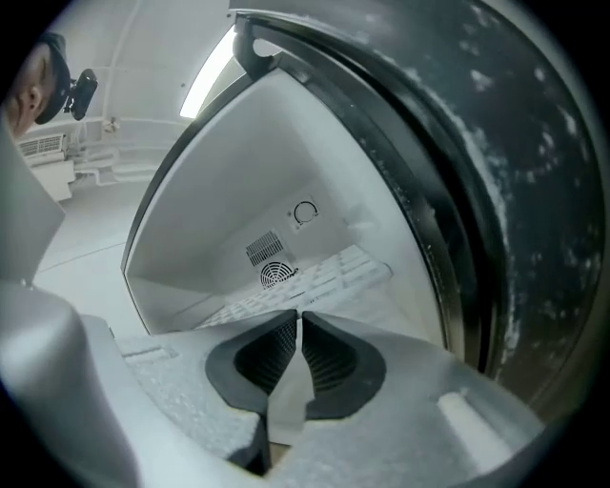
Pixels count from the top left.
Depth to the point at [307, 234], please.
Along the camera's viewing axis, the point at [307, 234] is 28.8 centimetres out.

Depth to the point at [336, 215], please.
Along the camera's viewing axis, the point at [336, 215] is 27.0 centimetres out.

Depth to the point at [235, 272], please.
Along the camera's viewing axis, the point at [235, 272] is 33.1 centimetres out.

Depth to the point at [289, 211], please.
Along the camera's viewing axis, the point at [289, 211] is 28.8 centimetres out.

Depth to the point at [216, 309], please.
Along the camera's viewing axis, the point at [216, 309] is 31.3 centimetres out.

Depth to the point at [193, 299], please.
Along the camera's viewing axis, the point at [193, 299] is 27.5 centimetres out.

